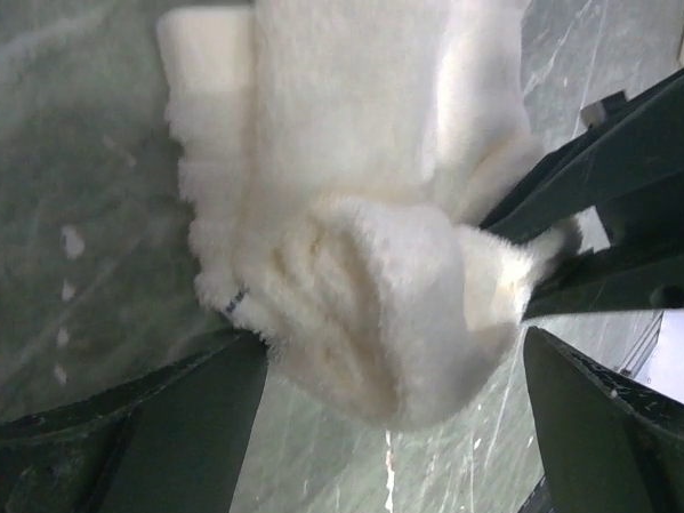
The forward distance from the fingertips along the tool axis to the white towel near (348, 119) is 0.019 m.
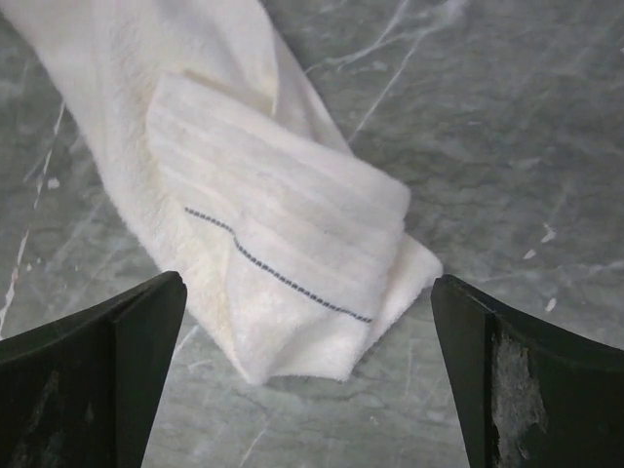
The forward distance from the fingertips along the tool axis to the towel near (253, 207) is 0.071 m.
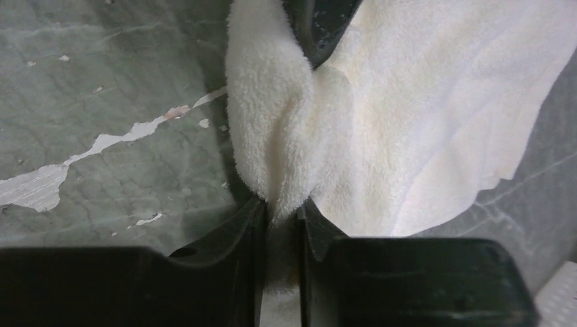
The forward distance from the fingertips along the tool axis to the white towel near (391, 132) is 0.034 m.
